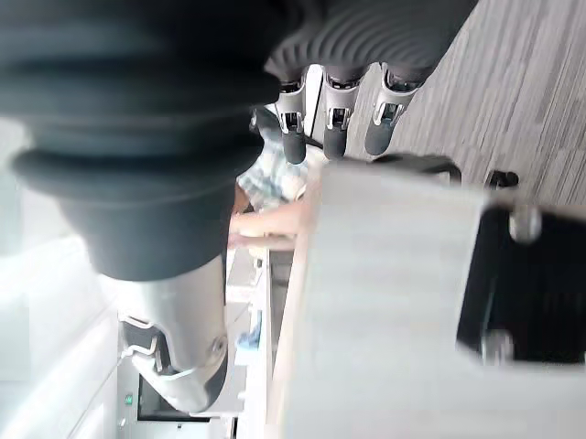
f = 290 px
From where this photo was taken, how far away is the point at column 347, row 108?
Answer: 127 mm
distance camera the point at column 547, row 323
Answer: 124 mm
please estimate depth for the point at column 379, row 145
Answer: 151 mm
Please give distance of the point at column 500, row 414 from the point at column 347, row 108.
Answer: 150 mm
